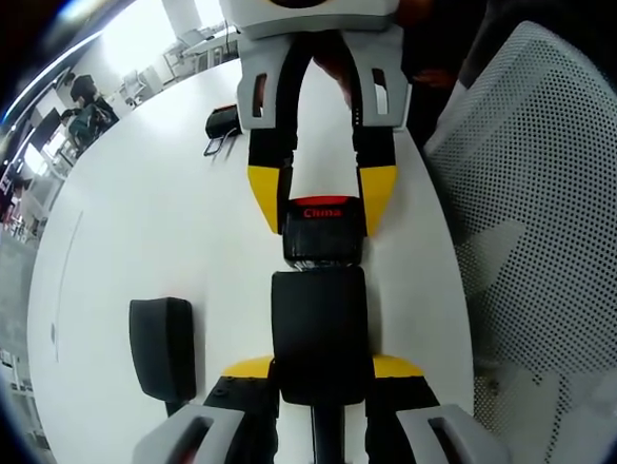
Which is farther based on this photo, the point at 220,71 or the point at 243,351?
the point at 220,71

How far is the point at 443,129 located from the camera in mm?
164

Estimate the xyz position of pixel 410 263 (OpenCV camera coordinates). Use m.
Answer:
(0.068, 0.020, 0.138)

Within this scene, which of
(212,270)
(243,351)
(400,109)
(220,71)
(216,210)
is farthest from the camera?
(220,71)

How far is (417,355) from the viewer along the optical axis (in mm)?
110

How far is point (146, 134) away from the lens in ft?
1.04

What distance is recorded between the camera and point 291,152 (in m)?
0.13

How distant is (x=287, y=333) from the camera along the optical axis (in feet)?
0.33

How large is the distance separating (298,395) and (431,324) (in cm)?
9.1

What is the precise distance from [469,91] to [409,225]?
137mm

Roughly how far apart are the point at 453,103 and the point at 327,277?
0.646 ft

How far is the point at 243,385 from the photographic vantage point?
6.9 cm

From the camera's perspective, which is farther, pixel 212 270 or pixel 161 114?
pixel 161 114

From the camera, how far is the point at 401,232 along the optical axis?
0.15 m

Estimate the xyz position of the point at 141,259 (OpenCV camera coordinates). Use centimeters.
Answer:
(-16.9, 2.4, 17.8)

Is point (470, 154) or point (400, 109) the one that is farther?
point (470, 154)

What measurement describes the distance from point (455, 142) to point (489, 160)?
0.04 meters

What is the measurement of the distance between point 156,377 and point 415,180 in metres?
0.25

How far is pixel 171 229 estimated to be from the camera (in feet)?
0.61

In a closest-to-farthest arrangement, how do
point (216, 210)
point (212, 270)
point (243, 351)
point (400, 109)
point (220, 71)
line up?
point (400, 109) < point (243, 351) < point (212, 270) < point (216, 210) < point (220, 71)

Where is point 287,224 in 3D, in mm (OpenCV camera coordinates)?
(-13, -5, 140)

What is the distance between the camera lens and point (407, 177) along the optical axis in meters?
0.17
